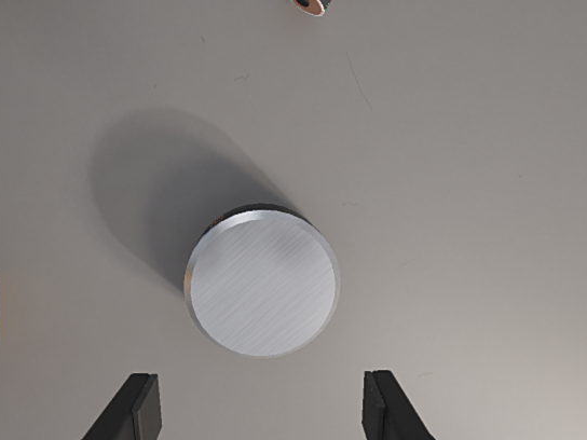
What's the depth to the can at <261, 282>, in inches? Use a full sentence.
The can at <261, 282> has a depth from the camera of 8.0 in.

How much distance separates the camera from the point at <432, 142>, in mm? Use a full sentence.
Seen from the camera, the point at <432, 142> lies at a depth of 238 mm.

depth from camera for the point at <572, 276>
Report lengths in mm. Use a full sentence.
The z-distance from the camera to the point at <572, 276> is 267 mm.

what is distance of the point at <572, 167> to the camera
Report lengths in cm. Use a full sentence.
The distance from the camera to the point at <572, 167> is 25.3 cm.

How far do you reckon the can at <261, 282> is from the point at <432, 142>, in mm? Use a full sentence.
The direct distance between the can at <261, 282> and the point at <432, 142> works out to 133 mm.

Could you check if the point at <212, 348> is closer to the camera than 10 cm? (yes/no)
no

